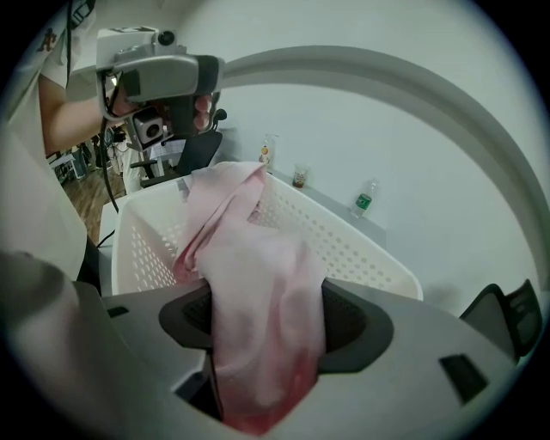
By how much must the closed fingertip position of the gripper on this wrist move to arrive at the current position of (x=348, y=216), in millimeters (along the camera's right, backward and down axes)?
(391, -489, -47)

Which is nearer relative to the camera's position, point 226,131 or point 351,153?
point 351,153

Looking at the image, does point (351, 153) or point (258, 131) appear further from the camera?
point (258, 131)

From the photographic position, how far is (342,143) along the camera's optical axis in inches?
21.96

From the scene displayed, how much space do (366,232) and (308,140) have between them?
57.3 centimetres

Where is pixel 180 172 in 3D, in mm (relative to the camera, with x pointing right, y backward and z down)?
(-884, -1078, -423)

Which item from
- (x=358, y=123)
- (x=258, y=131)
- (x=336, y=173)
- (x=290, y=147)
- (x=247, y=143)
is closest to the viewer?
(x=358, y=123)

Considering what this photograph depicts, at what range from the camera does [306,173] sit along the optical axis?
69.2 cm

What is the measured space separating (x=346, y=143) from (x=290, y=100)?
1.389 ft

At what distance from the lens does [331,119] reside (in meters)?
0.536

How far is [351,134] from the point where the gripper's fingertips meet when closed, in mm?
720

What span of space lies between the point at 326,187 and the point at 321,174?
85 millimetres

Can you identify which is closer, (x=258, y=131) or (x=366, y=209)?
(x=366, y=209)

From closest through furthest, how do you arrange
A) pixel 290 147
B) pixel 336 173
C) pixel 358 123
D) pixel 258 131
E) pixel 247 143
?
1. pixel 358 123
2. pixel 336 173
3. pixel 290 147
4. pixel 258 131
5. pixel 247 143

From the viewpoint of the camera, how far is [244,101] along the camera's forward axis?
804mm

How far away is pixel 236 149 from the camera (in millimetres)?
1072

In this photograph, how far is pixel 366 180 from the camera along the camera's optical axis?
55.5cm

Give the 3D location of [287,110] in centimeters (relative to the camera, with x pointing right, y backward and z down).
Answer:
(9.4, -65.5, -63.7)

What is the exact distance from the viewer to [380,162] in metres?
0.479

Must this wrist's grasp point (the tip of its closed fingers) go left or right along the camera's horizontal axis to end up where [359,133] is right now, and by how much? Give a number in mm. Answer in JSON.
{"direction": "right", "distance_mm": 423}

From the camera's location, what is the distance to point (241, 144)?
1018 millimetres

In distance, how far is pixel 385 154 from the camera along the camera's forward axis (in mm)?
448

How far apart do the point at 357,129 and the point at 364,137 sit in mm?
55

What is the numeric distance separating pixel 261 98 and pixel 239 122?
29.3 cm

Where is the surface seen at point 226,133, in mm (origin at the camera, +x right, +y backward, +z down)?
(-432, -1078, -782)

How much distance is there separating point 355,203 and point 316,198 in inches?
8.03
